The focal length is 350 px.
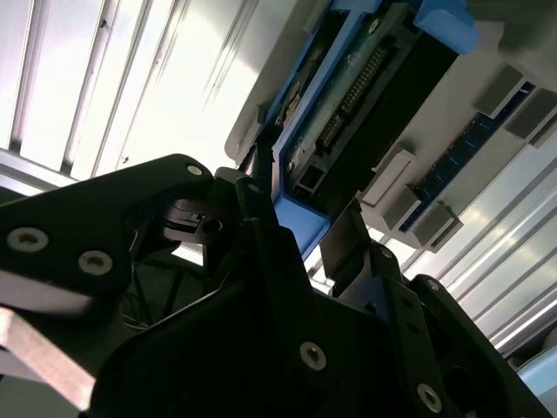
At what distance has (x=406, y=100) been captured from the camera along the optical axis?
0.106m

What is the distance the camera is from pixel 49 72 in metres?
0.247

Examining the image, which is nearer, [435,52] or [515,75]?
[435,52]

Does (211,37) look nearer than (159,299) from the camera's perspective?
Yes

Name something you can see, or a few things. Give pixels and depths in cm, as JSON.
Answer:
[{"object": "narrow blue circuit strip", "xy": [474, 139], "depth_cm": 25.1}]

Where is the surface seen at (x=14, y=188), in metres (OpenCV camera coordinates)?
(-0.223, -0.016, 0.290)

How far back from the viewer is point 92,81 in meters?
0.252

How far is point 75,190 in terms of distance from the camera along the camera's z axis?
0.254 feet

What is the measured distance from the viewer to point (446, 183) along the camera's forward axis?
261mm

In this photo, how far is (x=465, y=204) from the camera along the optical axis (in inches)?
11.92

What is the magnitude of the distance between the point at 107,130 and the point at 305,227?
21.6cm

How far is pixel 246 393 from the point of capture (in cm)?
6.1

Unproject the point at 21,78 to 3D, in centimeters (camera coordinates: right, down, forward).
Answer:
(-18.7, -9.4, 24.9)

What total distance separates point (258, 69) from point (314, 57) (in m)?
0.081

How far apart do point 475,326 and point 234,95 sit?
21.6 cm

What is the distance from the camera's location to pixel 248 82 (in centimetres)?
25.3

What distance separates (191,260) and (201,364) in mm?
275

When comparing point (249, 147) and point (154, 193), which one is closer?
point (154, 193)
